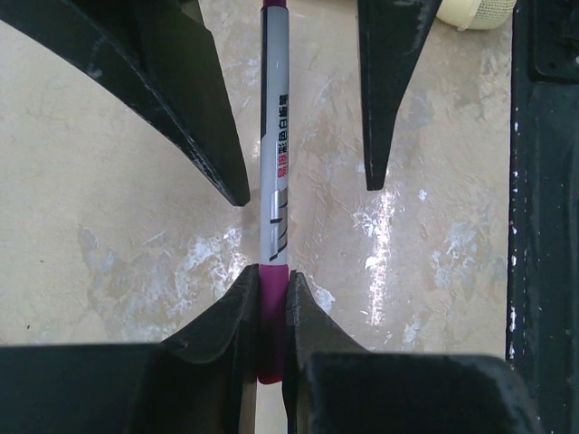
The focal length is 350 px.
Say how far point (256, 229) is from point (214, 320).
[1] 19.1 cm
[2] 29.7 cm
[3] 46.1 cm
1
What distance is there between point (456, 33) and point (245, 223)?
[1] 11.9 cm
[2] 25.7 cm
2
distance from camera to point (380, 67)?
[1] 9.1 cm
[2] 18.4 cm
1
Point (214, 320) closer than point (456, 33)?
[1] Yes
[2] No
1
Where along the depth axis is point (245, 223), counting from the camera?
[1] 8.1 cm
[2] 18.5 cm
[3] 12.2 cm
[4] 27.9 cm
4
